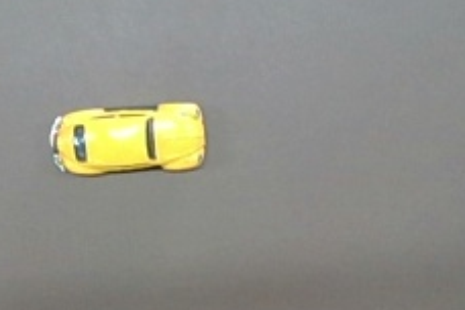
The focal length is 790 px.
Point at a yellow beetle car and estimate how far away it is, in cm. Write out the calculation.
Location: (151, 137)
Endpoints: (49, 142), (204, 135)
Span in the image = √((204 − 49)² + (142 − 135)²) = 155 px
Physical span ≈ 11.0 cm
Distance from the camera = focal length × physical span ÷ span in the image = 790 × 11.0 ÷ 155 = 56.1 cm
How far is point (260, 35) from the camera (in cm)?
56.9
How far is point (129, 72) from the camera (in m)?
0.576
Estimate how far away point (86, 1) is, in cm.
57.0
